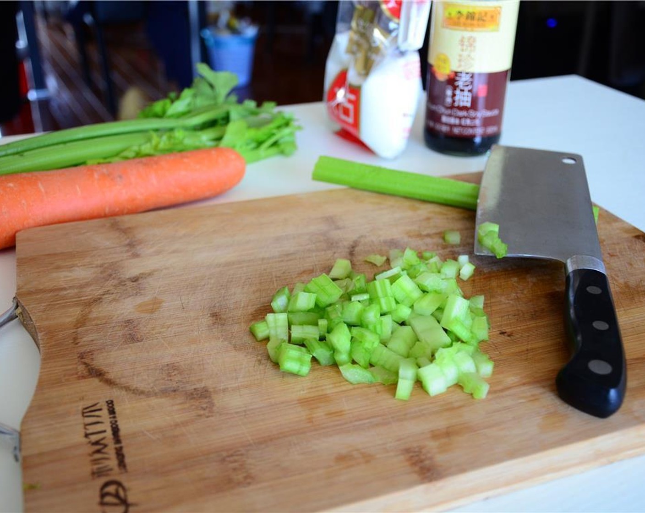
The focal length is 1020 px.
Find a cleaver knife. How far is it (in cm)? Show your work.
Location: (571, 240)
Endpoints: (517, 149), (616, 410)
Apparent span = √((616 − 517)² + (410 − 149)²) = 279 px
Real span ≈ 23.1 cm
Depth = focal length × real span / apparent span = 1020 × 23.1 / 279 = 84.5 cm
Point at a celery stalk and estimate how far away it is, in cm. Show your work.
Location: (396, 182)
Endpoints: (314, 166), (477, 197)
Apparent span = √((477 − 314)² + (197 − 166)²) = 166 px
Real span ≈ 15.5 cm
Depth = focal length × real span / apparent span = 1020 × 15.5 / 166 = 95.2 cm
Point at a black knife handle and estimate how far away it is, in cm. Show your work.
Location: (593, 347)
Endpoints: (587, 270), (597, 415)
Apparent span = √((597 − 587)² + (415 − 270)²) = 145 px
Real span ≈ 10.1 cm
Depth = focal length × real span / apparent span = 1020 × 10.1 / 145 = 71.0 cm
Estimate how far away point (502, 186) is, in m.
0.917
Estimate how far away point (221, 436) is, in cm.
69.0
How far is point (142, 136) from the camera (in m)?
1.018
